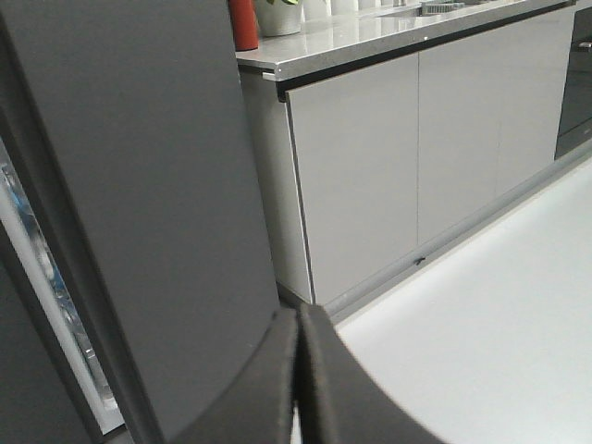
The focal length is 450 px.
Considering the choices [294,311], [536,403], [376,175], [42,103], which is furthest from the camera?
[376,175]

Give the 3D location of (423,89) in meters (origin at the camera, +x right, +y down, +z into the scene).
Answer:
(0.382, -0.358, 1.341)

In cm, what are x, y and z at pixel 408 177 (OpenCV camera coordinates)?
(35.9, -10.6, 142.0)

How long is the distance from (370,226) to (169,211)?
0.695 m

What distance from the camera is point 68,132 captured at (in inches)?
26.52

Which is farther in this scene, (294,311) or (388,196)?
(388,196)

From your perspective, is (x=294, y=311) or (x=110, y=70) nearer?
(x=294, y=311)

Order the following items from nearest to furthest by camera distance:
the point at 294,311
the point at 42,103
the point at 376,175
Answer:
the point at 294,311 → the point at 42,103 → the point at 376,175

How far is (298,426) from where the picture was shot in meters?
0.100

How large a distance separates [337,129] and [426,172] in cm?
44.9

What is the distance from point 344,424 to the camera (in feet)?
0.217

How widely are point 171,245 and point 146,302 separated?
0.364 ft

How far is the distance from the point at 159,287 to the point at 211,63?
416 millimetres

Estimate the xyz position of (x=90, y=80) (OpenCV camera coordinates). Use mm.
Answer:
(-297, -191, 673)

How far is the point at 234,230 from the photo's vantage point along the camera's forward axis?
3.096ft

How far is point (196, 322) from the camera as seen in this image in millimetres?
929

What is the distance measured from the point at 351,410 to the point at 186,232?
2.690ft

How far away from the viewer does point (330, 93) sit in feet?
3.647

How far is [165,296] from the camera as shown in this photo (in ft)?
2.823

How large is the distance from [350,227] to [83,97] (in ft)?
2.639

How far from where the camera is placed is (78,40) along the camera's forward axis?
648mm

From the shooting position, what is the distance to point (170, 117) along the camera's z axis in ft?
2.551

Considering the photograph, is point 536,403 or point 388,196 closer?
point 536,403
